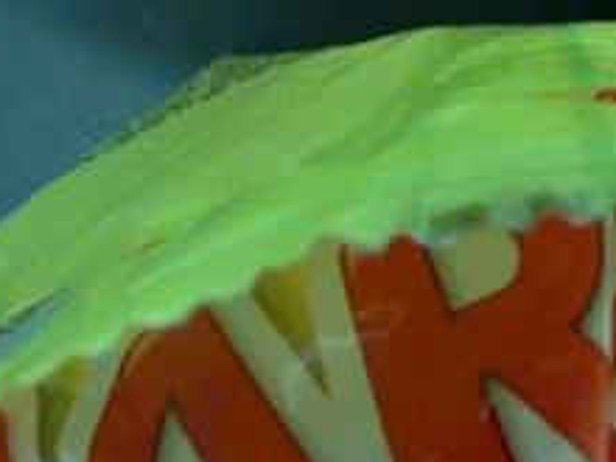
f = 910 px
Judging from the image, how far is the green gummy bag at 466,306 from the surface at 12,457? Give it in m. 0.032 m
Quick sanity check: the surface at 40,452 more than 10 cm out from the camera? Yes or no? no
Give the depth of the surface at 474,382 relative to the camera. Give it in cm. 6.2 cm
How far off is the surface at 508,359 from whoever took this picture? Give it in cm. 6.1 cm
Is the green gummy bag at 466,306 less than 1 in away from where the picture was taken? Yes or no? no
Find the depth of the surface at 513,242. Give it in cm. 6.2 cm
